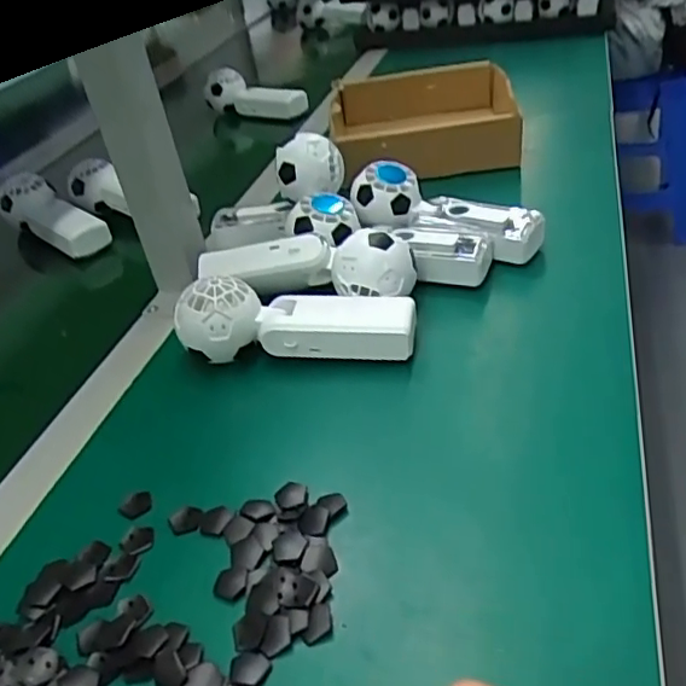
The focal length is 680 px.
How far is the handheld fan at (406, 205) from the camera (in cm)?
57.0
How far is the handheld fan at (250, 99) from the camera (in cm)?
96.3
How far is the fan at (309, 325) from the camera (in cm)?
48.0
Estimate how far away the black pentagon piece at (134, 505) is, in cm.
40.5
